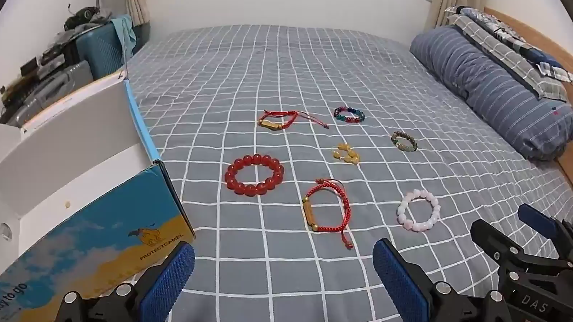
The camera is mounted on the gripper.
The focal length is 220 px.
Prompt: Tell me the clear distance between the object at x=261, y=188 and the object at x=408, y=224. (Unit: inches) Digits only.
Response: 6.2

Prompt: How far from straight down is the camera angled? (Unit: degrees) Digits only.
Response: 49

